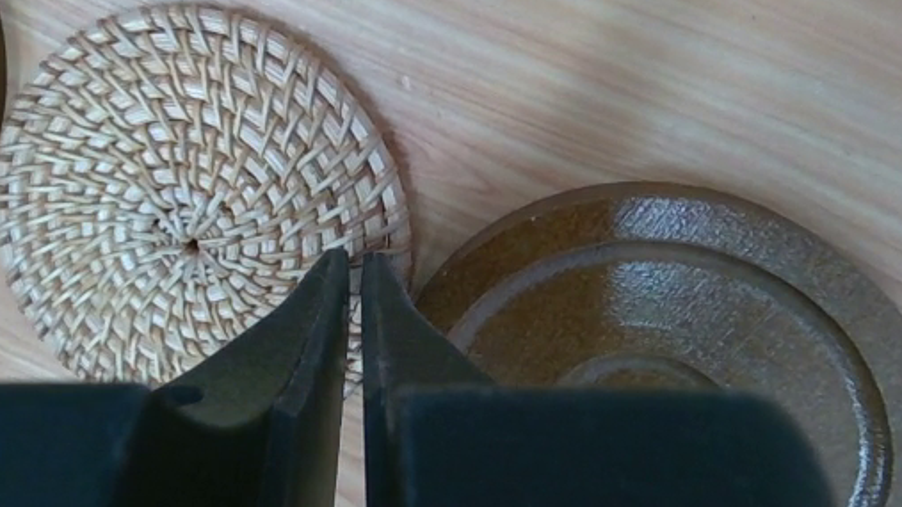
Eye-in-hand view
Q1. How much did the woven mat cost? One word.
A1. Unknown

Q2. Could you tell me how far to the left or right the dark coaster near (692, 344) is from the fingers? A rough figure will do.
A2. right by 3 inches

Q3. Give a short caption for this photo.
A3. Gripper above two round mats

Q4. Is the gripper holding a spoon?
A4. No, it isn't.

